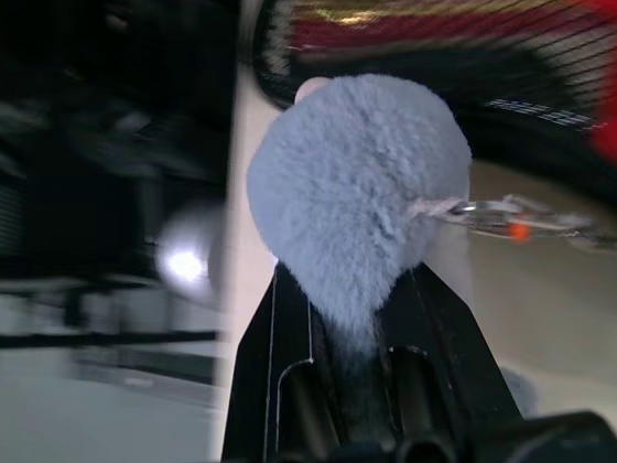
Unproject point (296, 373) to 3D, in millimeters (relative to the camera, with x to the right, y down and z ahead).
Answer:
(-2, 20, 62)

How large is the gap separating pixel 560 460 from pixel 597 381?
10.3 cm

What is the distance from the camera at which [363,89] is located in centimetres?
7.6

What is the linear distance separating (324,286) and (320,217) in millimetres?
11

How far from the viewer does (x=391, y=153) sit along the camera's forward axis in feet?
0.232

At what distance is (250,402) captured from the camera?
0.061 m

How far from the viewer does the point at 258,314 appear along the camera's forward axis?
0.073 metres

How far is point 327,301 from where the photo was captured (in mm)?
69

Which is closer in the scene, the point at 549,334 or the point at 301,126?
the point at 301,126

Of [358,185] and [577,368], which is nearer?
[358,185]

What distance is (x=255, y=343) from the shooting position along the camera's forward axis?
6.8cm

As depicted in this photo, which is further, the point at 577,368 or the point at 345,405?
the point at 577,368

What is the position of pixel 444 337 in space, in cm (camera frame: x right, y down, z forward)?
(2.0, 1.6, 6.5)

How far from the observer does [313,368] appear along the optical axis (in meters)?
0.062

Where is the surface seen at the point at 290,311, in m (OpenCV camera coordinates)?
(-0.003, 0.013, 0.069)

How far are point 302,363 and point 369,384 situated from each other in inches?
0.48

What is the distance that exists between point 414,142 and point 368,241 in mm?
19

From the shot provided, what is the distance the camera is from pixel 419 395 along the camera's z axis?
0.200 feet

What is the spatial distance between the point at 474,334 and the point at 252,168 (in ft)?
0.147

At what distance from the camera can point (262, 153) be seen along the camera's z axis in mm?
74
